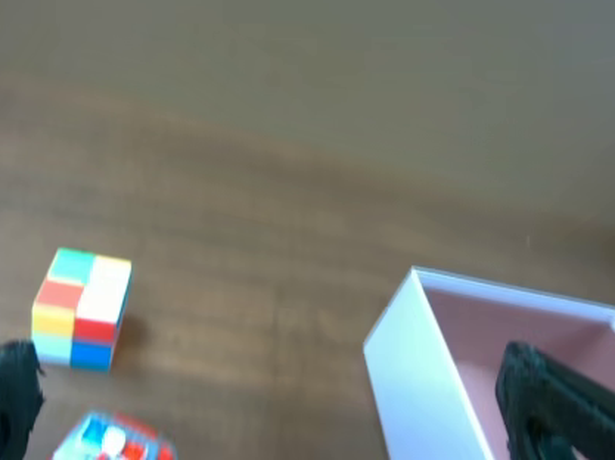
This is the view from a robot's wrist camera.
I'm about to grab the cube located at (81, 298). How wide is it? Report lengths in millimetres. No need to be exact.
Around 50 millimetres across.
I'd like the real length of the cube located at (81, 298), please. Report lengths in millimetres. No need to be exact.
Probably 72 millimetres.
